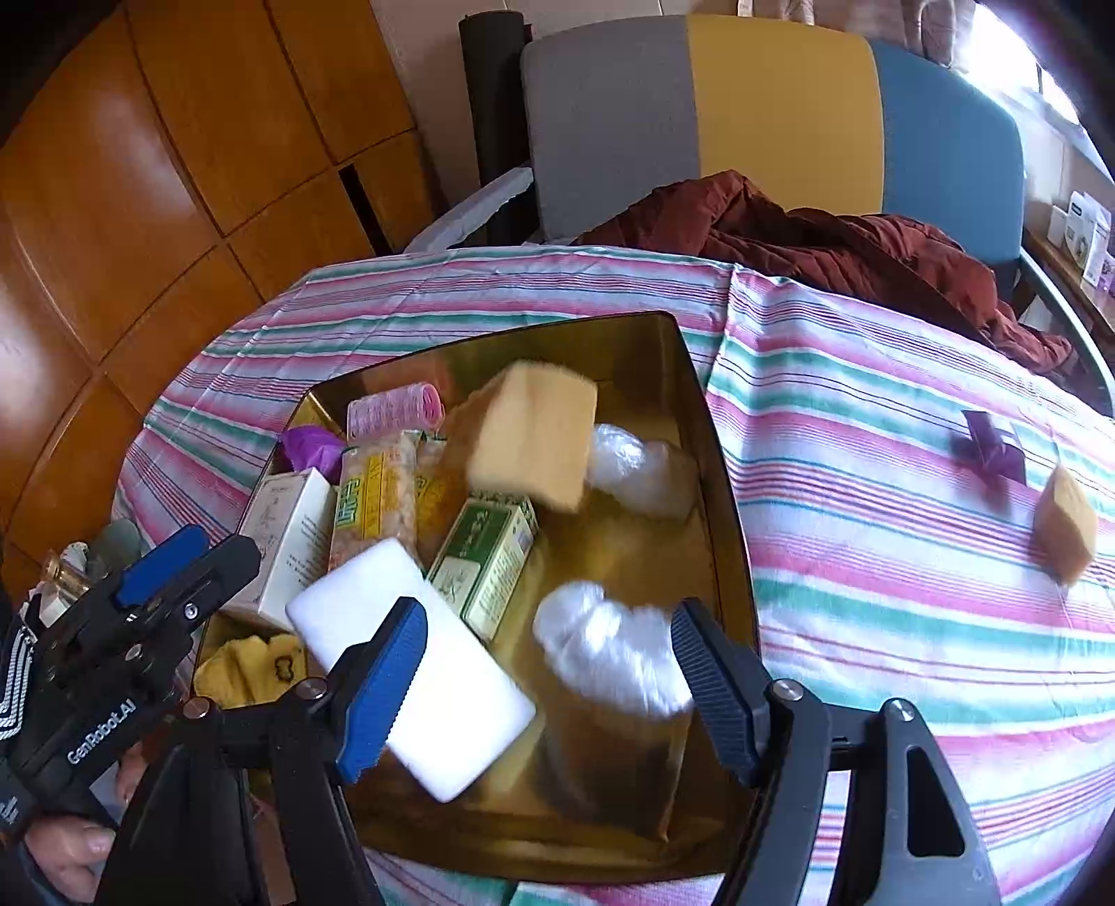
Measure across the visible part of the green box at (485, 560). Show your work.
Physical size ≈ 4.0 cm
Opposite edges: (445, 541), (519, 576)
Apparent size = √((519 − 445)² + (576 − 541)²) = 82 px
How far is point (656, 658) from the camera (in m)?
0.138
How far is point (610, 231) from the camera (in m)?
0.476
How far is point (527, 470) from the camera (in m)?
0.181
